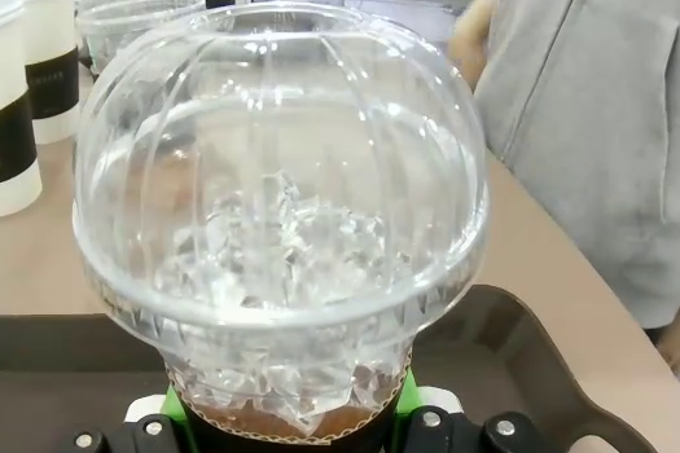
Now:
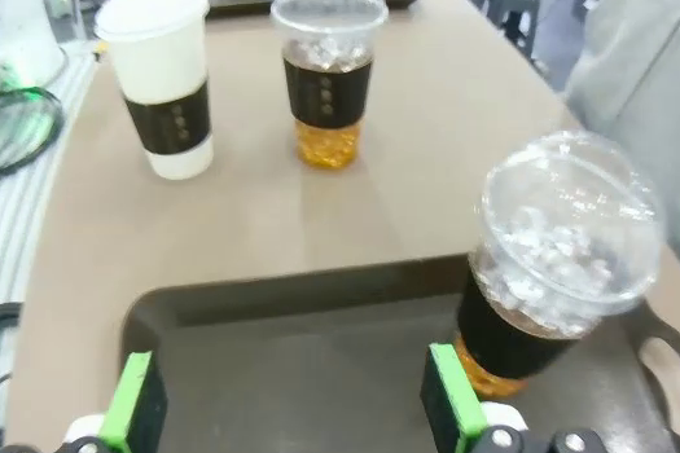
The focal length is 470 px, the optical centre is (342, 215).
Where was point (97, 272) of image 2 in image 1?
out of view
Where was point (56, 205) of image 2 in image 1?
out of view
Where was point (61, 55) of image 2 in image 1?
out of view
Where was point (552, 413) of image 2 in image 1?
out of view
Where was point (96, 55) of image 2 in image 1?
hidden
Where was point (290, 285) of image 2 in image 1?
[34, 330]
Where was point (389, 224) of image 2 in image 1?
hidden
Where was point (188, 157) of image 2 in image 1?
[5, 189]
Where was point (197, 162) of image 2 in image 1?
[17, 197]
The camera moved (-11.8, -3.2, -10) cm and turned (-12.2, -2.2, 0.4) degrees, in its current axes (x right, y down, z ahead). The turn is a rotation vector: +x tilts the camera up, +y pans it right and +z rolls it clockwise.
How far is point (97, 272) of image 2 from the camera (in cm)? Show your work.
Match in image 1: out of view, so can't triangulate
Depth by eye ~ 34.4 cm
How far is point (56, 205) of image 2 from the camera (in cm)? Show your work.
Match in image 1: out of view, so can't triangulate
Depth by eye ~ 38.9 cm
